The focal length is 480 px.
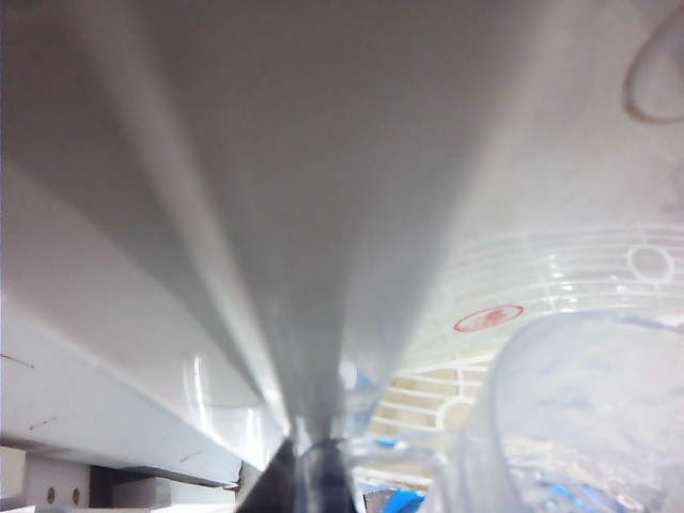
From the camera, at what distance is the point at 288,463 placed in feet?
0.279

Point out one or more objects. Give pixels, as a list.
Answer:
- mug [581,417]
